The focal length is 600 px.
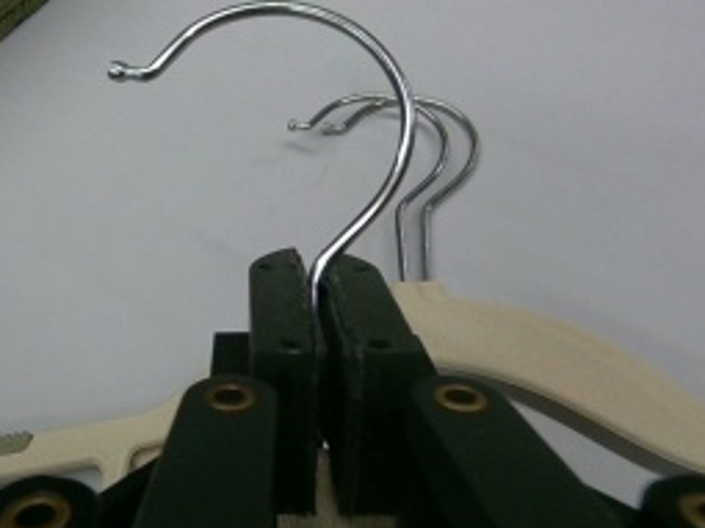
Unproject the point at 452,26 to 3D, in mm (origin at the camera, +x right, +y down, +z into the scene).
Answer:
(37, -91, 238)

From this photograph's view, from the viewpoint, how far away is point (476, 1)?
244 mm

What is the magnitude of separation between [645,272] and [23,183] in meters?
0.210

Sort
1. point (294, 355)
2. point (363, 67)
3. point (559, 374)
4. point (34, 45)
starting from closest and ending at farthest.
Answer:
point (294, 355) → point (559, 374) → point (363, 67) → point (34, 45)

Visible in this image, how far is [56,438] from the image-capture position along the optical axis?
158 millimetres

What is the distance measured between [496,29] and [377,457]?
0.195 meters

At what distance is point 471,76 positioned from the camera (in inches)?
8.76

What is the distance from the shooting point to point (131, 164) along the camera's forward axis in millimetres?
214

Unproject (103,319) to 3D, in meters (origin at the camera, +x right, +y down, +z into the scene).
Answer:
(-0.078, 0.017, 0.180)

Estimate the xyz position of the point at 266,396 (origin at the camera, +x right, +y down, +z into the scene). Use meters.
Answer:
(-0.011, 0.016, 0.074)

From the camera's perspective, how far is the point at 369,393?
8.2 cm

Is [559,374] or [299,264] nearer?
[299,264]

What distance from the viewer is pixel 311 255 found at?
0.188 m

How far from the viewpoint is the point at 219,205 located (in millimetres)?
200

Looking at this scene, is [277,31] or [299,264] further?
[277,31]

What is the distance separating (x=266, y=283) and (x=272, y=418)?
42mm

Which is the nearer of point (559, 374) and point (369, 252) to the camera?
point (559, 374)

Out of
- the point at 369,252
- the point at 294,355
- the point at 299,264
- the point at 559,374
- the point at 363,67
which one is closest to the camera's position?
the point at 294,355

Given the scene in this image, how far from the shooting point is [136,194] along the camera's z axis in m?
0.206

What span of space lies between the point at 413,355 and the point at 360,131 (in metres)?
0.142

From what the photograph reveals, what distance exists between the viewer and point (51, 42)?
257mm

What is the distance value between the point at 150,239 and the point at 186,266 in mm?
19

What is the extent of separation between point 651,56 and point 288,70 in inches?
4.94
